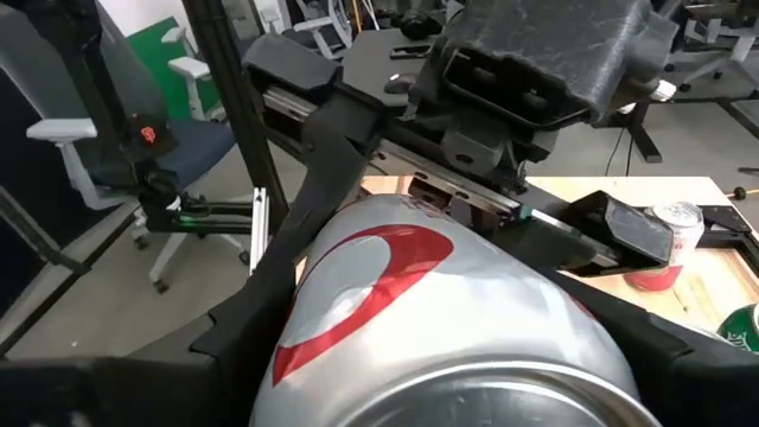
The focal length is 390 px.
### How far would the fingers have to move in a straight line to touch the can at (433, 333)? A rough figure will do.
About 5 cm

